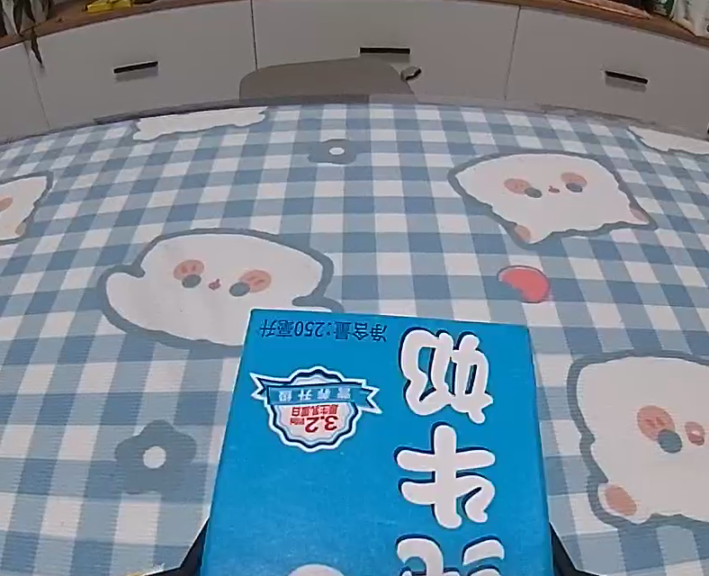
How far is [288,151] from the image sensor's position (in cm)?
31.4

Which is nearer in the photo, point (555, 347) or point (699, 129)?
point (555, 347)

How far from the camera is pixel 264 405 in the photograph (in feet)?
0.35

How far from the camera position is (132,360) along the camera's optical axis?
0.21 metres

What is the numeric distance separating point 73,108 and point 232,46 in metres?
0.44

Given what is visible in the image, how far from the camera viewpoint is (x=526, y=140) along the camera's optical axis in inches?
12.96

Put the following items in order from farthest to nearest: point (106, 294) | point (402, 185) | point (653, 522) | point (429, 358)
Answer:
point (402, 185)
point (106, 294)
point (653, 522)
point (429, 358)

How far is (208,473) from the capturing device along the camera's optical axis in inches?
6.75

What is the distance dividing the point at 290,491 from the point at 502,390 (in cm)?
4.8

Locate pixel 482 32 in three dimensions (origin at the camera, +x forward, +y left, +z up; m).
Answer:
(1.126, -0.272, 0.579)

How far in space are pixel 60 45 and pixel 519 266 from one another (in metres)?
1.30

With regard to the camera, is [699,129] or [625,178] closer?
[625,178]

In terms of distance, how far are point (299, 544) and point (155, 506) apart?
0.315 feet

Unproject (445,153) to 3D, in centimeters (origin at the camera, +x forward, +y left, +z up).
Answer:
(31.3, -5.2, 7.9)

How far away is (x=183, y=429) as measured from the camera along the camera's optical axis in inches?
7.23

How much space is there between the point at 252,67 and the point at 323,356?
1223mm

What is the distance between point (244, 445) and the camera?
0.335 ft

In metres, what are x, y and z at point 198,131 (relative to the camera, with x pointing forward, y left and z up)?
(0.339, 0.100, 0.103)

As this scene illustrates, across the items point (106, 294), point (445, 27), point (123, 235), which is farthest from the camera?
point (445, 27)

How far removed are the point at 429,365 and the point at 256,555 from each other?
0.05 metres

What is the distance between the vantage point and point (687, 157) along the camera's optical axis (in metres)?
0.33

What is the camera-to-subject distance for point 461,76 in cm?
120.5

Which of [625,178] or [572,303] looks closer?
[572,303]
